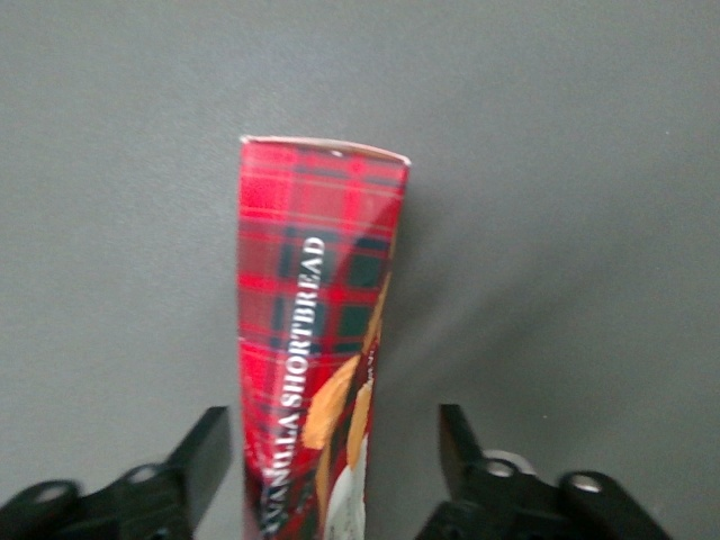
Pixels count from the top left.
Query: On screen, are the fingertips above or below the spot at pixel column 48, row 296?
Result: Below
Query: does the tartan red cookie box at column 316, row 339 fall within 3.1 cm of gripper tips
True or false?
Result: False
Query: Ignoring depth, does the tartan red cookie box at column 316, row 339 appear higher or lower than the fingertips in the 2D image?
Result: Higher
